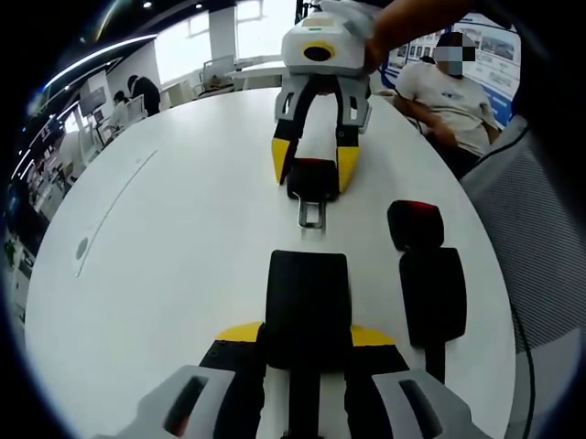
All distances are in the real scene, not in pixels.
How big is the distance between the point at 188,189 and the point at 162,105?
413.5 centimetres

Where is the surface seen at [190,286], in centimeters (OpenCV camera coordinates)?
(-9.1, 4.3, 13.6)

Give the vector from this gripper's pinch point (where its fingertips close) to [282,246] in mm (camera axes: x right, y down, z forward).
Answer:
(-20, -49, 46)

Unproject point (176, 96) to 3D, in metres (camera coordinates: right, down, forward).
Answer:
(-2.465, -2.715, 2.447)

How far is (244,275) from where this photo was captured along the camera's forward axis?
144mm

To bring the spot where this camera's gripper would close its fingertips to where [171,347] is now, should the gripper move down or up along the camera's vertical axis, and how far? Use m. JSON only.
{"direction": "down", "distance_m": 0.028}

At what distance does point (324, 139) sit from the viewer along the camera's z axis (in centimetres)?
27.7

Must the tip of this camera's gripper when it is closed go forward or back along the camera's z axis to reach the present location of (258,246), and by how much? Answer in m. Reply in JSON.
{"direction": "forward", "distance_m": 0.045}

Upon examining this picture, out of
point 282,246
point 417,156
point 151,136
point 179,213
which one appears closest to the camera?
point 282,246

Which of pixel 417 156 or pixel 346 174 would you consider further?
pixel 417 156

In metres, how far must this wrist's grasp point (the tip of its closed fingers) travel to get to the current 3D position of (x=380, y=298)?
0.060

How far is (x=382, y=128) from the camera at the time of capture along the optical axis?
12.81 inches

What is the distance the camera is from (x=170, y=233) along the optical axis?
0.548 ft

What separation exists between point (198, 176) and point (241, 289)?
0.569ft

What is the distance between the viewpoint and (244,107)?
1.314 ft

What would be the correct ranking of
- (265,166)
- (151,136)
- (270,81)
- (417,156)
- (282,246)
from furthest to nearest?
(270,81) > (151,136) > (417,156) > (265,166) > (282,246)

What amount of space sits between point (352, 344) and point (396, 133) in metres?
0.381

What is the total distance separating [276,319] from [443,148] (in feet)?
2.927

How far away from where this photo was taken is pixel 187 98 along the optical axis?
2.553 metres

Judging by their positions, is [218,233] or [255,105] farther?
[255,105]

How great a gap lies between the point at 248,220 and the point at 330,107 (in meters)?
0.385

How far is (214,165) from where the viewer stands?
0.777 ft

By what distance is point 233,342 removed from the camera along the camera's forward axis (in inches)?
3.15

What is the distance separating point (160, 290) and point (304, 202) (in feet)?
0.524

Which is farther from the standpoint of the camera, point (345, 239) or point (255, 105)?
point (255, 105)

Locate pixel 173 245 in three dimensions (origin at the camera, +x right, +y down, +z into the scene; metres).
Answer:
(-0.125, 0.011, 0.159)

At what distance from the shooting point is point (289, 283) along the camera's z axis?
0.105 m
